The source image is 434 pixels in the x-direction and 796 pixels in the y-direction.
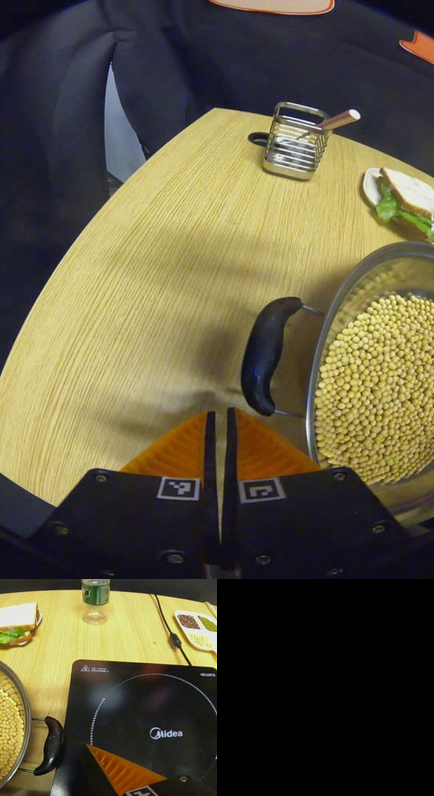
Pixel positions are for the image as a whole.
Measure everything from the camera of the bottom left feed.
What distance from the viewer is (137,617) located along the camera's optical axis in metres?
0.48

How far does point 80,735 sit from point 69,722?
2.6 cm

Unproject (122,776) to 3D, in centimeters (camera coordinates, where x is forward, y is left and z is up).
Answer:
(10.8, -1.5, -6.3)

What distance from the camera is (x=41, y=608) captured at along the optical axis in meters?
0.47

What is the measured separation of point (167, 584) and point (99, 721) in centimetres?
62.7

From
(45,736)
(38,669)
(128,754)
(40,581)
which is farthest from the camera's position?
(40,581)

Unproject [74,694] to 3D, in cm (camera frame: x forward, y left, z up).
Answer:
(27.0, 4.8, -1.1)

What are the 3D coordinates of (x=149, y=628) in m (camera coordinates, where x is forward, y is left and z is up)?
(0.457, -0.114, 0.163)

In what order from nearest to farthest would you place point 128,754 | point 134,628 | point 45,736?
point 128,754 < point 45,736 < point 134,628

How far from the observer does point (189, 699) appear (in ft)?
0.93

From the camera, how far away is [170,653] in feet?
1.35

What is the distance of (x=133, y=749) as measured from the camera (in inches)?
9.17

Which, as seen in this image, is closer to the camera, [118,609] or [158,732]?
[158,732]

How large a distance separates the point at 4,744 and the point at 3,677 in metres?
0.11

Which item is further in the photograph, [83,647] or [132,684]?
[83,647]

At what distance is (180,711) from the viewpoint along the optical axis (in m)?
0.27

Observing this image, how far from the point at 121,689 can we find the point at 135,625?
0.846 feet

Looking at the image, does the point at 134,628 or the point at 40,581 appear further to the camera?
the point at 40,581

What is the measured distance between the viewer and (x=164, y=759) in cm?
22.7

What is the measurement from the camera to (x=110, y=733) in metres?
0.24

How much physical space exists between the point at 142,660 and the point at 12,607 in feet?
1.17

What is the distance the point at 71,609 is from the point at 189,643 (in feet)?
1.11

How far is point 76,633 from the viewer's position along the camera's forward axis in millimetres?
419
